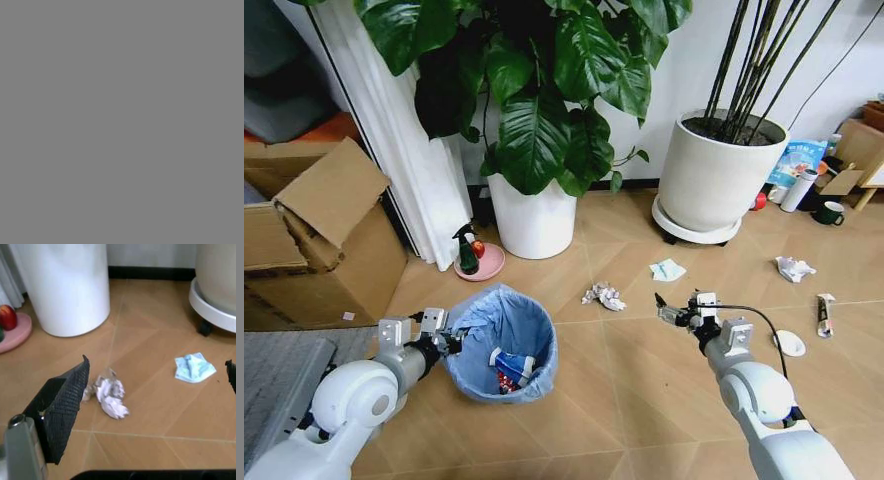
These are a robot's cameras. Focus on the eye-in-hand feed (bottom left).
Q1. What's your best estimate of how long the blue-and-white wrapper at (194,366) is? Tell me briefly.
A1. 14.8 cm end to end.

